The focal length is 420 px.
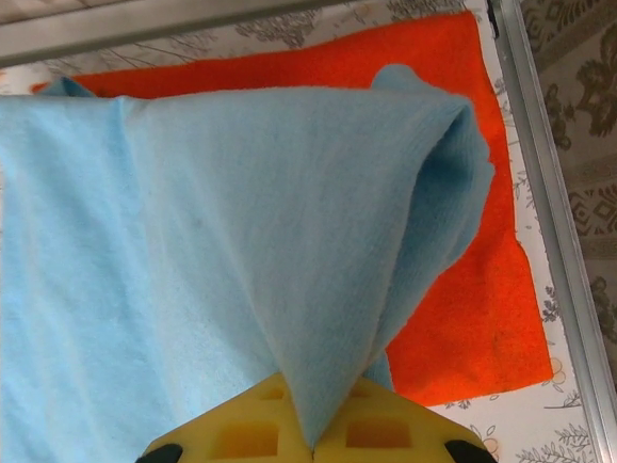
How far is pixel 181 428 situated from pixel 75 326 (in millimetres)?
174

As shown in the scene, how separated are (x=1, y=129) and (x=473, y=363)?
0.27 m

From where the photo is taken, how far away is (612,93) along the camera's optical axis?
246 mm

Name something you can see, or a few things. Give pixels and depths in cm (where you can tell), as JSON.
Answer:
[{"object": "light blue t-shirt", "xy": [208, 246]}, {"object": "orange-red t-shirt", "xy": [474, 300], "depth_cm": 22.3}]

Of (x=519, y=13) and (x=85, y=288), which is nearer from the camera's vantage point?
(x=85, y=288)

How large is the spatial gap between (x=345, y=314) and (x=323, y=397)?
15 millimetres

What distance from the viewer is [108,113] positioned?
0.638 ft

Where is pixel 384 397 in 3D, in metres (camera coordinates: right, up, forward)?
(0.014, -0.031, 0.077)

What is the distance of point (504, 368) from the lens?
229 mm

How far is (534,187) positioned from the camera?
0.29 meters

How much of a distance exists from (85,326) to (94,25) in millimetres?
184

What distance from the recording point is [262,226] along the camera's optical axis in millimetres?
96

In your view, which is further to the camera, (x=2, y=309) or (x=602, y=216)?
(x=602, y=216)

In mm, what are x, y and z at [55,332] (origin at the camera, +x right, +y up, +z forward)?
(-130, -52, 212)

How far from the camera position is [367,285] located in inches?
3.11

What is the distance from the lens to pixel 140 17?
0.26 meters

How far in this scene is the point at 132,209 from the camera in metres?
0.20

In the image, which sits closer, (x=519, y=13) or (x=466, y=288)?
(x=466, y=288)
